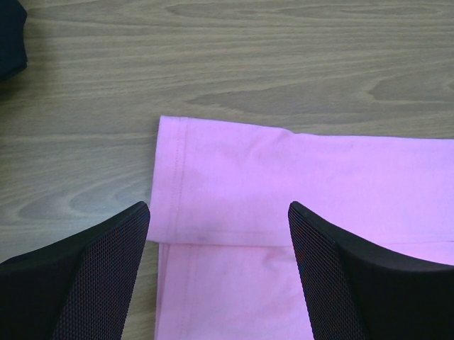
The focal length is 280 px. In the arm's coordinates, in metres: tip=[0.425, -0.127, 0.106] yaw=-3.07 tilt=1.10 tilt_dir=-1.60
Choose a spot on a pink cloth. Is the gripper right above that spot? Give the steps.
Pink cloth: at (228, 178)
Going straight down, the gripper lands at: (201, 217)
Gap right in the image ≈ 0.022 m
Gap up in the image ≈ 0.033 m
Image right, in the arm's axes = (cos(yaw), sin(yaw)) = (cos(-3.07), sin(-3.07)) = (-0.997, -0.072)
Image up, in the arm's axes = (-sin(yaw), cos(yaw)) = (0.072, -0.997)
Move = gap right · image right + gap up · image up = 0.022 · (-0.997, -0.072) + 0.033 · (0.072, -0.997) = (-0.020, -0.034) m
Target = tip + move = (0.425, -0.127) + (-0.020, -0.034) = (0.405, -0.161) m
Distance to move = √((-0.020)² + (-0.034)²) = 0.039 m
Lined up (within 0.02 m)? 0.039 ≥ 0.02, so no
